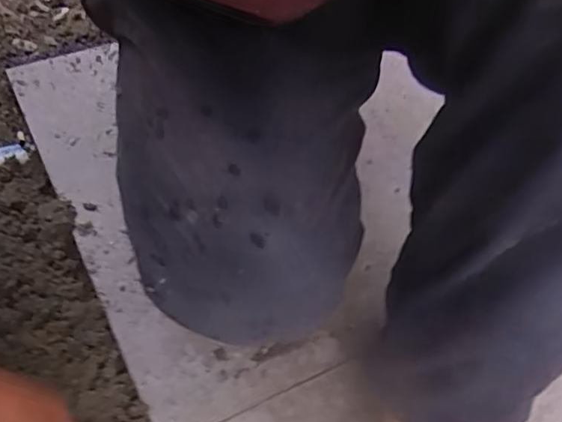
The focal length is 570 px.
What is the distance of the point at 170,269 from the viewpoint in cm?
38.5

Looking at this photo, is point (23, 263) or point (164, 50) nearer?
point (164, 50)

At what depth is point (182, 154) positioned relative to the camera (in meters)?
0.379

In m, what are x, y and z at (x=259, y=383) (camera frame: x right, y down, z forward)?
(-0.021, 0.165, 0.543)

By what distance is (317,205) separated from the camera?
38.0 cm

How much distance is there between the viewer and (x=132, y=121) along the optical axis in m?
0.426

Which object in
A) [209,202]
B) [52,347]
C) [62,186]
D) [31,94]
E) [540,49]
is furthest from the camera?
[31,94]

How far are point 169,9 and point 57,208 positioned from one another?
34.1 centimetres

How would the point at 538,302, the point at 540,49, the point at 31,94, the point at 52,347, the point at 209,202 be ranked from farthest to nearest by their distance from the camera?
the point at 31,94 > the point at 52,347 > the point at 209,202 > the point at 538,302 > the point at 540,49

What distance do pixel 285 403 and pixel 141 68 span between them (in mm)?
325

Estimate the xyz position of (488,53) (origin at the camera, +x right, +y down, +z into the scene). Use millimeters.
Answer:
(96, -73, 279)

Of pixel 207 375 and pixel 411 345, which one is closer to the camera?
pixel 411 345

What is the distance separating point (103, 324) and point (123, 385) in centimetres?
7.0

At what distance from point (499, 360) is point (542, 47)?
0.631ft

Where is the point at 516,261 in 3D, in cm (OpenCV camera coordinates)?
(12.6, 2.8, 31.7)

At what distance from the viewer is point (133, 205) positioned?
419 mm

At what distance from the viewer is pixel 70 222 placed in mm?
636

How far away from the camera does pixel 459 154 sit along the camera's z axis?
31.9 centimetres

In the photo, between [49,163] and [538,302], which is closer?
[538,302]

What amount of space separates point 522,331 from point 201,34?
267mm

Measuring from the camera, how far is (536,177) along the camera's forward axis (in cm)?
28.8

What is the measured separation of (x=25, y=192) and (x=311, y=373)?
0.410 meters

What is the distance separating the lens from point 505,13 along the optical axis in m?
0.264
